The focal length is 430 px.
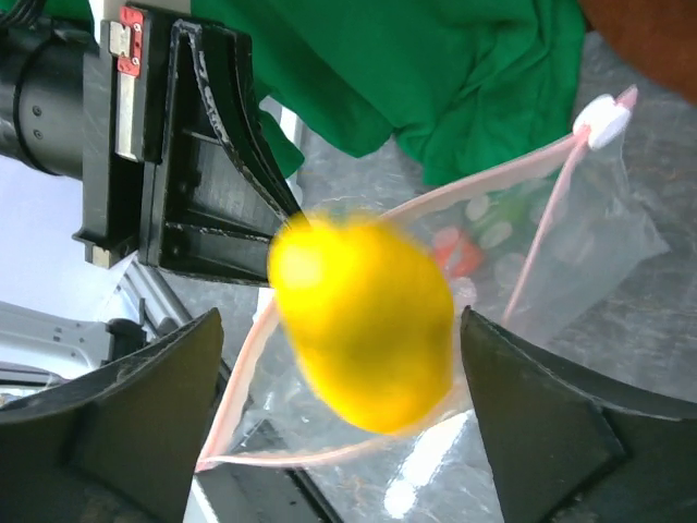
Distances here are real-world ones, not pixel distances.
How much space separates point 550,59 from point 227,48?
0.387 meters

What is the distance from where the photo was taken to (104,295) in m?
0.847

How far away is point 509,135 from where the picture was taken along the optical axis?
41.2 cm

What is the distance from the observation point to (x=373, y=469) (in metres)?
0.420

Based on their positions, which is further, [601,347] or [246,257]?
[601,347]

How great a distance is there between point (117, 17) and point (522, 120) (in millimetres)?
371

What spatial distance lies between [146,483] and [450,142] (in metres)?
0.429

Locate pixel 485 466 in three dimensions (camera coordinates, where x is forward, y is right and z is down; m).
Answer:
(0.362, 0.119, 0.175)

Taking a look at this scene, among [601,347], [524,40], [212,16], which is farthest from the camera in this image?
[524,40]

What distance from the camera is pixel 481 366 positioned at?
0.125 m

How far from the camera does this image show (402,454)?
40.7cm

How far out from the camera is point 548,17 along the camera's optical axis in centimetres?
39.7

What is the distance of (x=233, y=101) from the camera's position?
0.165 meters

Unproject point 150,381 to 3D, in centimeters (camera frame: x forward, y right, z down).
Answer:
(9.3, -4.3, 2.6)

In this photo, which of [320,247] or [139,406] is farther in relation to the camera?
[320,247]

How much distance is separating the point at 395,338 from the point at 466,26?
1.134ft

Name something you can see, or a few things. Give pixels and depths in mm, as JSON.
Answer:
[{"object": "yellow fruit", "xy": [365, 321], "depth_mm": 144}]

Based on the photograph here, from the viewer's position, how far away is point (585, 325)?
351mm
